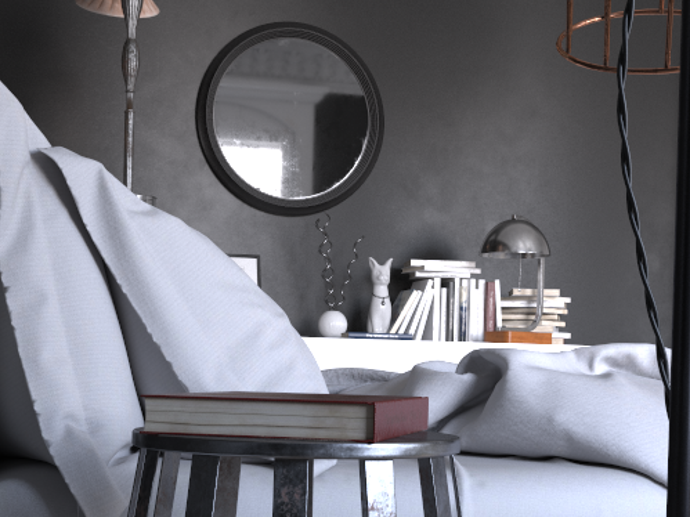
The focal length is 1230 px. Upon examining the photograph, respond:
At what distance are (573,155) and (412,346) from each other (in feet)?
5.30

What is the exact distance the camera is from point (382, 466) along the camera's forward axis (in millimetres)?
1336

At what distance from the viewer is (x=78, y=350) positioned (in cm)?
194

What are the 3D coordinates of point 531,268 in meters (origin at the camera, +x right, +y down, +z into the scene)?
(0.94, 0.06, 6.30)

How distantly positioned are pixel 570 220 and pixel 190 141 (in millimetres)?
1987

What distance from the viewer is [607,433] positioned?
86.7 inches

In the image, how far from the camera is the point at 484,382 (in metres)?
2.49

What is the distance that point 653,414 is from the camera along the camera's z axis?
7.42 ft

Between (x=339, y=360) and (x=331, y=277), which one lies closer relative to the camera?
(x=339, y=360)

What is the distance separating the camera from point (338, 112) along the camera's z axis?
238 inches

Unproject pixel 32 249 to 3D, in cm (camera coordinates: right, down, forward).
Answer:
(-50, -1, 196)

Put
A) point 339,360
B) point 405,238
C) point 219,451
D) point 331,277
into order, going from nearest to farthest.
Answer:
point 219,451
point 339,360
point 331,277
point 405,238

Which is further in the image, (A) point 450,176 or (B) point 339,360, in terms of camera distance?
(A) point 450,176

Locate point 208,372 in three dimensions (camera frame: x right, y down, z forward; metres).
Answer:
(-0.23, 0.19, 2.06)

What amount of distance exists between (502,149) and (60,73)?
2.20 meters

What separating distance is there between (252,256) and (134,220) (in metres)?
3.80

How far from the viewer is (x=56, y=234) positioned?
2.00 meters

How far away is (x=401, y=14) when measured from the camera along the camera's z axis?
6.20 metres

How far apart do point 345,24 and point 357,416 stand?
496 centimetres

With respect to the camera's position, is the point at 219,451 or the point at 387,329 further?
the point at 387,329

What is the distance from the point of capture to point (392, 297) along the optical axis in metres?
6.07

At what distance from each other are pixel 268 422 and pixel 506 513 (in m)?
0.81

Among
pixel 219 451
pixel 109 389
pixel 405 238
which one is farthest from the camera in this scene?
pixel 405 238
